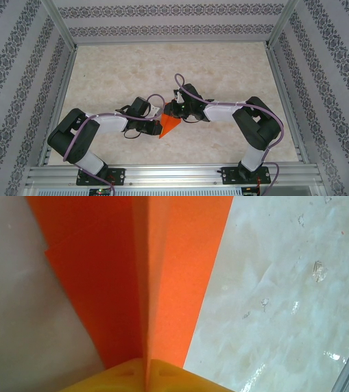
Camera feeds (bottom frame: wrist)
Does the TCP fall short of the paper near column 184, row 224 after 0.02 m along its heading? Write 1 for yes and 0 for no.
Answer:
1
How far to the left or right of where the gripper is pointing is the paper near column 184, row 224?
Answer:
right by 14 mm
